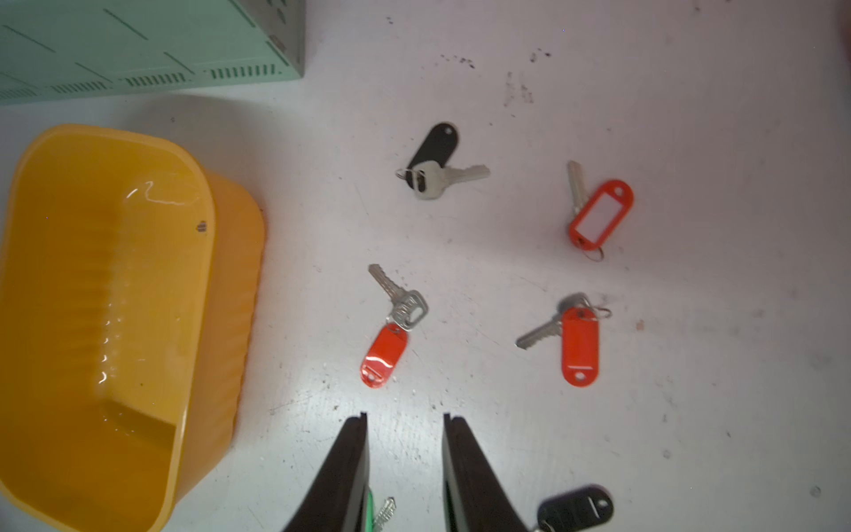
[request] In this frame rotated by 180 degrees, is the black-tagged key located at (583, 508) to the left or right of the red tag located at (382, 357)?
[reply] left
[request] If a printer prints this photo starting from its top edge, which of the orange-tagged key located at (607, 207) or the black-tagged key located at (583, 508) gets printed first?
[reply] the orange-tagged key
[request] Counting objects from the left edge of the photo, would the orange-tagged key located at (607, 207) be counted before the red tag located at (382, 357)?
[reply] no
